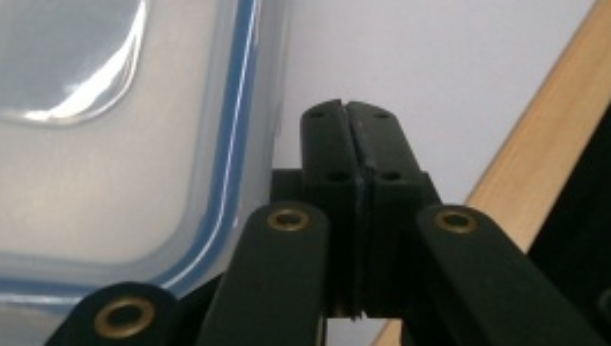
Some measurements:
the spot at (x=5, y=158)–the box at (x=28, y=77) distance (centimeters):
2.5
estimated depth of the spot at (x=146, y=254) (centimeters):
13.6
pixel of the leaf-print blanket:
Not found
